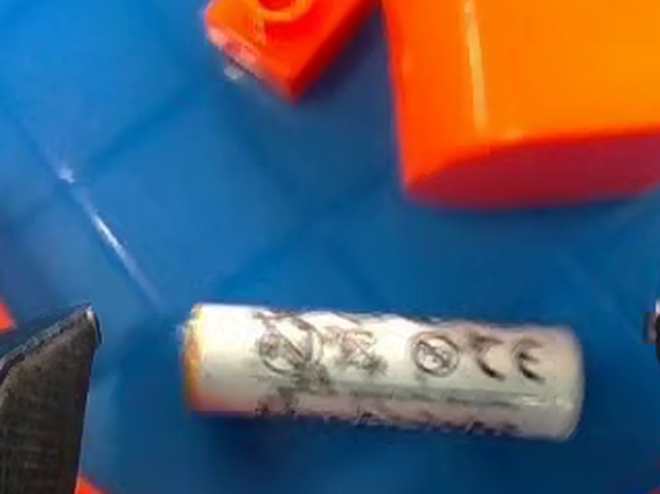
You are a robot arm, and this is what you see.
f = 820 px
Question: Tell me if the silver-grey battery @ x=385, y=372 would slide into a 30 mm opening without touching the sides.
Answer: yes

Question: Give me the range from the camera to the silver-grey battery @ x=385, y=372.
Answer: around 0.099 m

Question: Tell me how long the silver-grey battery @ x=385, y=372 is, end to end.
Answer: around 0.048 m

